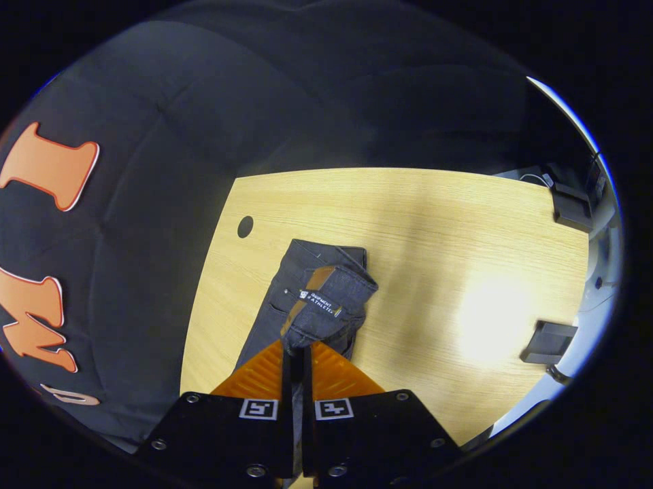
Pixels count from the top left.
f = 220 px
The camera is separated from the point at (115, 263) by 29.4 cm.
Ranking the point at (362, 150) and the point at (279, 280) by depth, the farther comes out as the point at (362, 150).
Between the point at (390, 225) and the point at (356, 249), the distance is 5.9 cm.
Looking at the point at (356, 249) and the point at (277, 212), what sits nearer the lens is the point at (356, 249).
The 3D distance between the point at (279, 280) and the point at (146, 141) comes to 43.9 cm.
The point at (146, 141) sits 29.0 cm from the camera.
